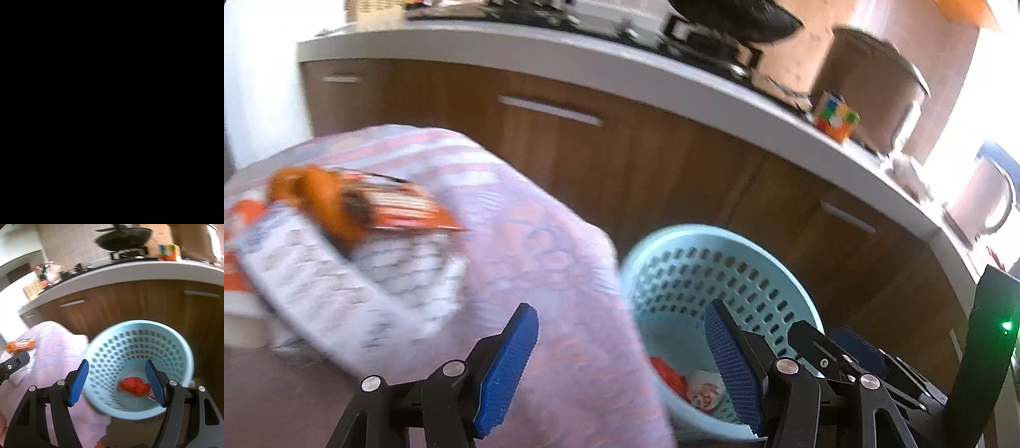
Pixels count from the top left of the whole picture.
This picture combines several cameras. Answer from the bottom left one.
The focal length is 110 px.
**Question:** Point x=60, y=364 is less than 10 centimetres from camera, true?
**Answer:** No.

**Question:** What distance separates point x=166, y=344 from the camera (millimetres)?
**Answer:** 284 millimetres.

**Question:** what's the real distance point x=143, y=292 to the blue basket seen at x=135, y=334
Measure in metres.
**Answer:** 0.139 metres.

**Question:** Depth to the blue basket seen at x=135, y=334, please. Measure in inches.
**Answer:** 13.5 inches.

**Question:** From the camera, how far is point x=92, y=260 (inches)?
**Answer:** 29.6 inches.

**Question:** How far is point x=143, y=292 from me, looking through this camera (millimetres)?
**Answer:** 307 millimetres.

